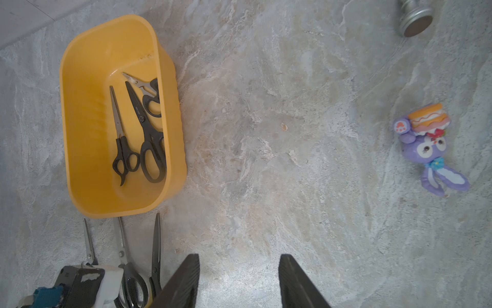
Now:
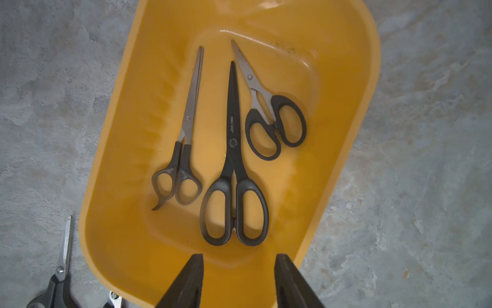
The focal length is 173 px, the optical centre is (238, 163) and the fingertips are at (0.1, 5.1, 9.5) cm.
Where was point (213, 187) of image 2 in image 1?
[144, 150]
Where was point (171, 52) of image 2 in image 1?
[95, 97]
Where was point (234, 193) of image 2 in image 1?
[156, 146]
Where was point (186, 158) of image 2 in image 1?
[125, 144]
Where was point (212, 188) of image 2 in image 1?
[143, 151]
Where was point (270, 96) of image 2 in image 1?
[149, 84]
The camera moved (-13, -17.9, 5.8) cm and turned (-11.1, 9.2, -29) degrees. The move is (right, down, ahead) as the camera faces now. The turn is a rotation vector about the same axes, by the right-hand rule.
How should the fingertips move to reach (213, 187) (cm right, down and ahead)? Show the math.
Same point in image 1: (144, 150)
Lens distortion: small
Corrected for the turn = (144, 150) rotated by (11.1, -9.2, 29) degrees = (129, 53)
Parallax in y = 53 - 187 = -134 px
Pixels from centre = 53 - 163 = -110 px
Depth = (focal length * move down - pixels from centre * move ahead) / parallax = (173 * (-17.9) - (-110) * 5.8) / (-134) = (-3096.7 - (-638)) / (-134) = -2458.7 / (-134) = 18.3 cm
Right of the camera ~ -2.6 cm
Down from the camera ~ 2.4 cm
Offset = (right, down, depth) - fingertips = (-2.6, 2.4, 18.3) - (0.1, 5.1, 9.5) = (-2.7, -2.7, 8.8) cm
Would closing now pinch that exact spot? no
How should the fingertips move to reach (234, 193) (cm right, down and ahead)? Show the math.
Same point in image 1: (156, 146)
Lens distortion: small
Corrected for the turn = (156, 146) rotated by (11.1, -9.2, 29) degrees = (145, 57)
Parallax in y = 57 - 193 = -136 px
Pixels from centre = 57 - 163 = -106 px
Depth = (focal length * move down - pixels from centre * move ahead) / parallax = (173 * (-17.9) - (-106) * 5.8) / (-136) = (-3096.7 - (-614.8)) / (-136) = -2481.9 / (-136) = 18.2 cm
Right of the camera ~ -0.4 cm
Down from the camera ~ 3.0 cm
Offset = (right, down, depth) - fingertips = (-0.4, 3.0, 18.2) - (0.1, 5.1, 9.5) = (-0.5, -2.1, 8.7) cm
Would closing now pinch that exact spot? no
